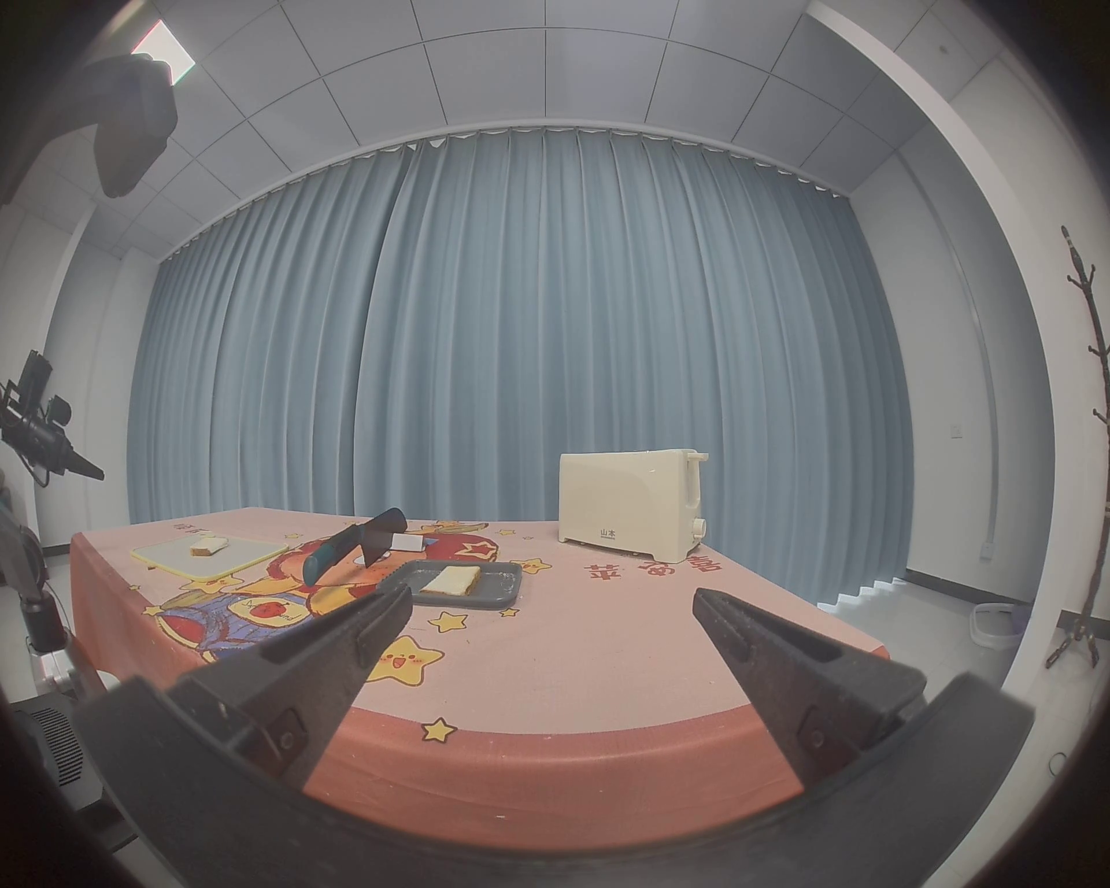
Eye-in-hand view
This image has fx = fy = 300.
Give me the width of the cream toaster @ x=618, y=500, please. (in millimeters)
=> I'd put it at 149 millimeters.
